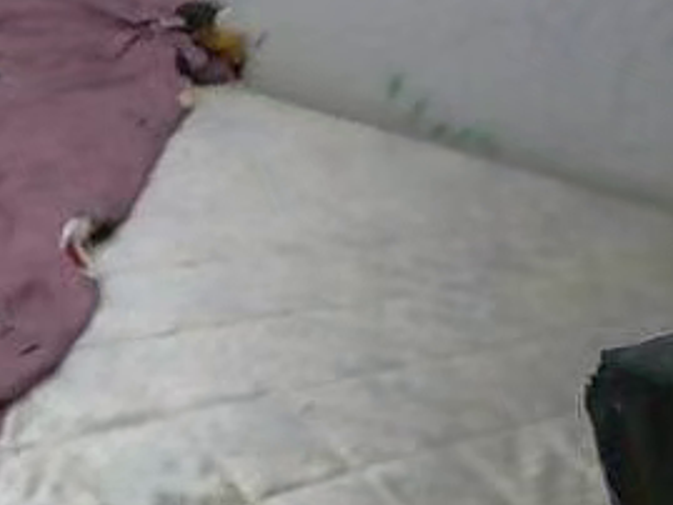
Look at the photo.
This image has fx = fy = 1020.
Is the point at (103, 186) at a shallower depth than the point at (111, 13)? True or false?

True

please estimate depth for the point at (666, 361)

Approximately 9.6cm

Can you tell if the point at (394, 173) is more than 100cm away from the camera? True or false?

True

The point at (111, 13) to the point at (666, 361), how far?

Approximately 129.5cm

